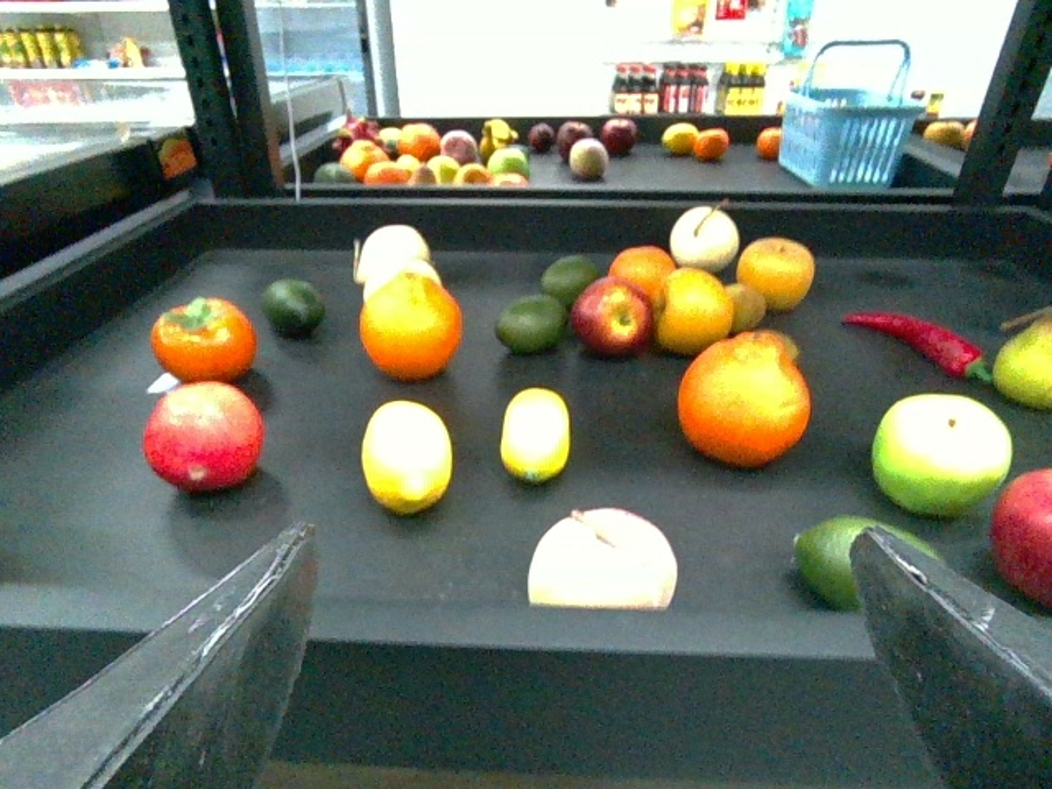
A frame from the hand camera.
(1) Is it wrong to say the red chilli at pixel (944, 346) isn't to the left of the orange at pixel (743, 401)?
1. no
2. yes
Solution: 1
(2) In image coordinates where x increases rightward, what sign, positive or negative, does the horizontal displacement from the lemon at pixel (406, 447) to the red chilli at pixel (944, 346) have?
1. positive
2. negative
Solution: 1
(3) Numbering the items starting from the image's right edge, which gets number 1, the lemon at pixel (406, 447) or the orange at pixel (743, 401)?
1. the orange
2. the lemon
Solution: 1
